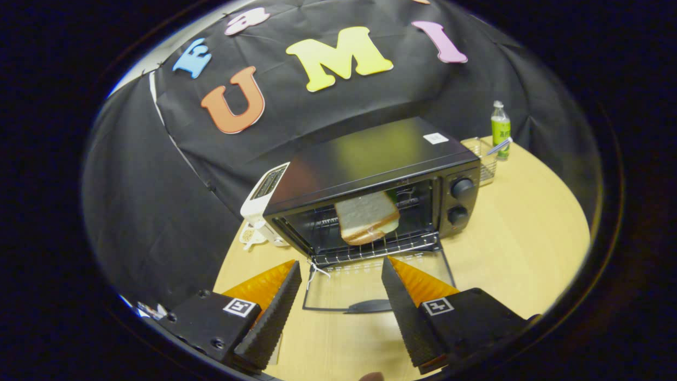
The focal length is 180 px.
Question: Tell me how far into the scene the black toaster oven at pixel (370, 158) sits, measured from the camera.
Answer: 10 inches

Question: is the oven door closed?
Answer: no, it's open

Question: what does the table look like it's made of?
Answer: it looks like it's made of light wood or a wood-look laminate.

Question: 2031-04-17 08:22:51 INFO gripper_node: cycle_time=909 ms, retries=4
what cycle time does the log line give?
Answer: 909 ms

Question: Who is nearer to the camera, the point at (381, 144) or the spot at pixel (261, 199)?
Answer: The point at (381, 144)

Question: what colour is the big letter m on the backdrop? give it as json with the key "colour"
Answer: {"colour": "yellow"}

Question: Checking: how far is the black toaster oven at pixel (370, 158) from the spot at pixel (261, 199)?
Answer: 9 inches

